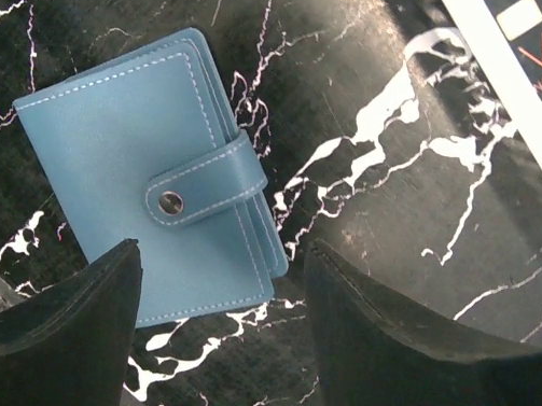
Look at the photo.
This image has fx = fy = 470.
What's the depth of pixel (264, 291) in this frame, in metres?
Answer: 0.187 metres.
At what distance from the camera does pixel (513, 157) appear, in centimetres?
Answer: 18.0 centimetres.
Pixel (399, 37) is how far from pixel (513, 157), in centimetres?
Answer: 6.2 centimetres.
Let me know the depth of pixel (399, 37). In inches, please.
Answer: 6.5 inches.
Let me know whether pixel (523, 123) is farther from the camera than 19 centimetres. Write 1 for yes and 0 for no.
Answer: 0
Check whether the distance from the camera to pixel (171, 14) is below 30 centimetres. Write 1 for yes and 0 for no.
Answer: 1
